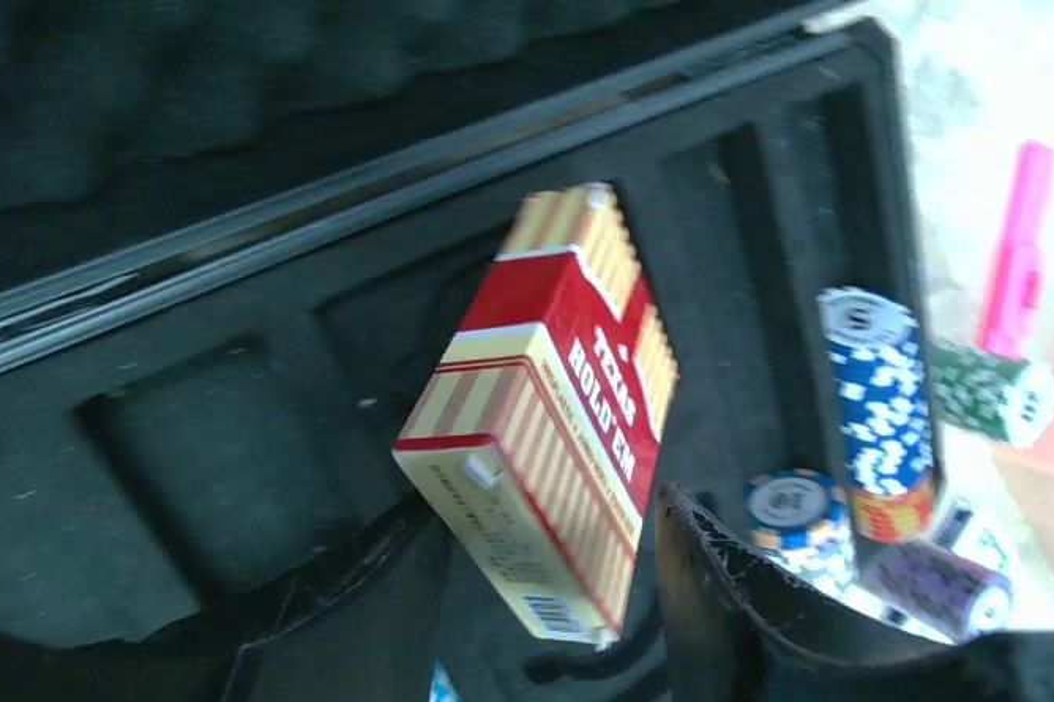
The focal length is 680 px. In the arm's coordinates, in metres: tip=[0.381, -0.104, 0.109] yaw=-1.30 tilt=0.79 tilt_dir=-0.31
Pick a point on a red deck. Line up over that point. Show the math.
Red deck: at (540, 401)
Going straight down, the gripper lands at: (553, 499)
Gap right in the picture ~ -0.010 m
Gap up in the picture ~ 0.026 m
Picture right, in the arm's axes = (cos(yaw), sin(yaw)) = (cos(-1.30), sin(-1.30)) = (0.267, -0.964)
Picture up, in the arm's axes = (-sin(yaw), cos(yaw)) = (0.964, 0.267)
Move = gap right * picture right + gap up * picture up = -0.010 * (0.267, -0.964) + 0.026 * (0.964, 0.267) = (0.022, 0.017) m
Goal = tip + move = (0.381, -0.104) + (0.022, 0.017) = (0.403, -0.087) m
Length of the move = sqrt(0.022**2 + 0.017**2) = 0.028 m
Lined up before moving (within 0.02 m)? 0.028 >= 0.02, so no
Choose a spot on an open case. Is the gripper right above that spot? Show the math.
Open case: at (210, 458)
Going straight down, the gripper lands at: (553, 499)
Gap right in the picture ~ -0.065 m
Gap up in the picture ~ 0.000 m
Picture right, in the arm's axes = (cos(yaw), sin(yaw)) = (cos(-1.30), sin(-1.30)) = (0.267, -0.964)
Picture up, in the arm's axes = (-sin(yaw), cos(yaw)) = (0.964, 0.267)
Move = gap right * picture right + gap up * picture up = -0.065 * (0.267, -0.964) + 0.000 * (0.964, 0.267) = (-0.017, 0.063) m
Goal = tip + move = (0.381, -0.104) + (-0.017, 0.063) = (0.364, -0.041) m
Length of the move = sqrt((-0.017)**2 + 0.063**2) = 0.065 m
Lined up (within 0.02 m)? 0.065 >= 0.02, so no
